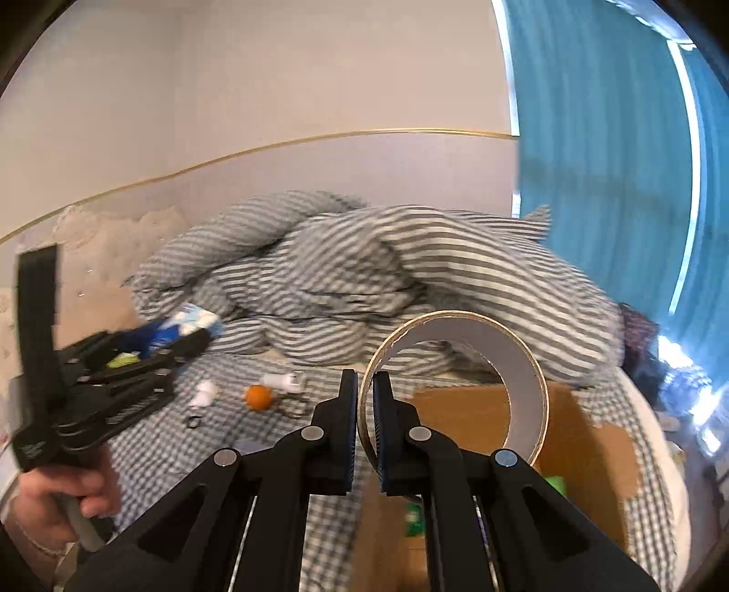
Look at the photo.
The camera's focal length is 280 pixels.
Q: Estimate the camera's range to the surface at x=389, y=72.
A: The depth is 99.1 centimeters.
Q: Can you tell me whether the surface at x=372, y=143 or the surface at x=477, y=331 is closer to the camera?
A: I'd say the surface at x=477, y=331.
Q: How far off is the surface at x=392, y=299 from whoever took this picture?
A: That's 54.3 centimeters.
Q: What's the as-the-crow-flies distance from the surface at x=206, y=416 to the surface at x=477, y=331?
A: The distance is about 57.5 centimeters.
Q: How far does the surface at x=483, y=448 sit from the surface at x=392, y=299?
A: It's about 32.0 centimeters.
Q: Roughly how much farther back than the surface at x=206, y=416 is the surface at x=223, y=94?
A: Estimated 64.6 centimeters.
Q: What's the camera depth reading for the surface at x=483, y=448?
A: 37.8 centimeters or so.
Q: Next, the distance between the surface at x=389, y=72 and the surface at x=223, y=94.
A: Straight line: 96.4 centimeters.
